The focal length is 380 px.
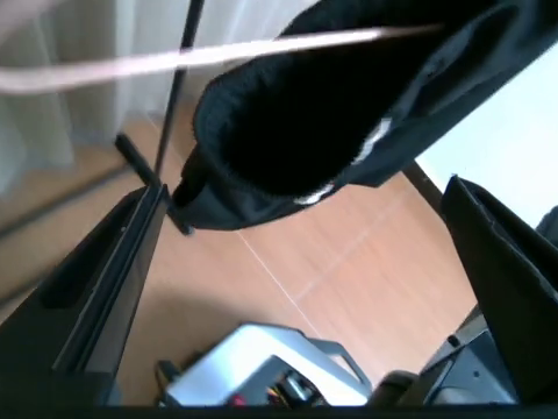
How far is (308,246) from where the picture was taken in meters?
1.343

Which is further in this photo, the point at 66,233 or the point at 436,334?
the point at 436,334

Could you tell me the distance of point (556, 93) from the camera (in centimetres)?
112.7

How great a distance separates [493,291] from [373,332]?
1.251m

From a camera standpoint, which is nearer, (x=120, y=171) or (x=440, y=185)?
(x=120, y=171)

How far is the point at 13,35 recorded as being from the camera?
26.64 inches

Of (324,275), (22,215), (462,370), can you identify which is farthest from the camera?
(324,275)

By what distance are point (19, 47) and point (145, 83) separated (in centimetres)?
43.7

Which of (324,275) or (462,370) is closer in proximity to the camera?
(462,370)

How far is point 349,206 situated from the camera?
148.1 cm

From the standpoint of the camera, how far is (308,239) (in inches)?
53.32

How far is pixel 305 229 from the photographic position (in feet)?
4.484

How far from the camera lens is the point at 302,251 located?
1.326 m

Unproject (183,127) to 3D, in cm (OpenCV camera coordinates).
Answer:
(-34.0, -29.2, 134.0)

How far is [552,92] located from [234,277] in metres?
1.117

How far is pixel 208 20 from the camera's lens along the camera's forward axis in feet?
3.296

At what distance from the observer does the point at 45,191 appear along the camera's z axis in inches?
43.05

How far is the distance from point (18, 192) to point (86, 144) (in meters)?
0.239

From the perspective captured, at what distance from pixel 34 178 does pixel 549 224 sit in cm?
123.5

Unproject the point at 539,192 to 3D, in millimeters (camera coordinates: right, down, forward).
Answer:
(879, -57, 1269)

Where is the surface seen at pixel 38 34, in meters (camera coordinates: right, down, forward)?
(-0.452, -0.330, 0.703)

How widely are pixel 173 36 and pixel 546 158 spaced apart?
1.189m

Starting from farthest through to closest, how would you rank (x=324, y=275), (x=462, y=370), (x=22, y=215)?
1. (x=324, y=275)
2. (x=22, y=215)
3. (x=462, y=370)
